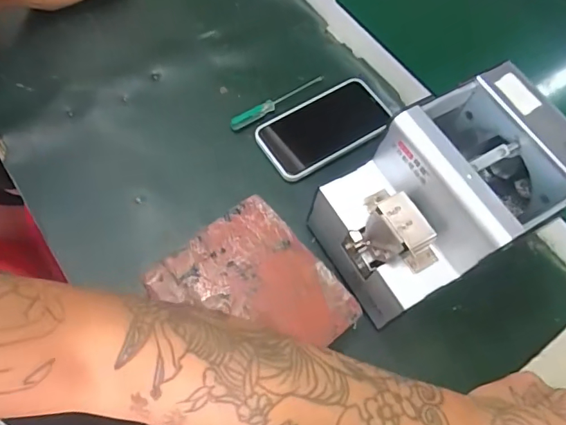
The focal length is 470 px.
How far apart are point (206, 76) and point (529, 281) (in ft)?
1.334

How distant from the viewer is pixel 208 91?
0.544 m

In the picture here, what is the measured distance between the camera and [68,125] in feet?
1.657

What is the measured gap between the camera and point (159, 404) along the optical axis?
0.286 m

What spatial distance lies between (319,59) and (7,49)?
36.6cm

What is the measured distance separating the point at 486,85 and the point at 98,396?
366mm

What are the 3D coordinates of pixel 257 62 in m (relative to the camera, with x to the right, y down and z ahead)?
(-0.031, -0.179, 0.566)

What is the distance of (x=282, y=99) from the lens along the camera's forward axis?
53.5cm

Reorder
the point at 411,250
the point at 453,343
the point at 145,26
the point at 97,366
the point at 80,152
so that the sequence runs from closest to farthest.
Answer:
the point at 97,366 < the point at 411,250 < the point at 453,343 < the point at 80,152 < the point at 145,26

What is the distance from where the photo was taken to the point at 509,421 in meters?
0.317

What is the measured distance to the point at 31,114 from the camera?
0.505 meters

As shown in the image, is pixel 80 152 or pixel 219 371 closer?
pixel 219 371

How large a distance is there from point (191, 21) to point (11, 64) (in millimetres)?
212

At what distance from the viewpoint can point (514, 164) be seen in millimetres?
410

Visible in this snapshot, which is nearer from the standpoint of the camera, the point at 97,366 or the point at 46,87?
the point at 97,366

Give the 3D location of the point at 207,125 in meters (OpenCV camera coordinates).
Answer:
(-0.085, -0.097, 0.526)

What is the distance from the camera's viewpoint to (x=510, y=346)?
1.465 ft

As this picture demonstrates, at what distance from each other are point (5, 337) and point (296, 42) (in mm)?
464

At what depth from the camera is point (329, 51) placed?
22.54 inches

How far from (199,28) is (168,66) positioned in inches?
2.54

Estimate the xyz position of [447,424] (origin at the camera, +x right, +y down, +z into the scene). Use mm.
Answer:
(104, 134, 307)

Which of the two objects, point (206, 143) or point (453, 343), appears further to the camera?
point (206, 143)

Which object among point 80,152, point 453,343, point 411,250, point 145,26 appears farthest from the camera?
point 145,26
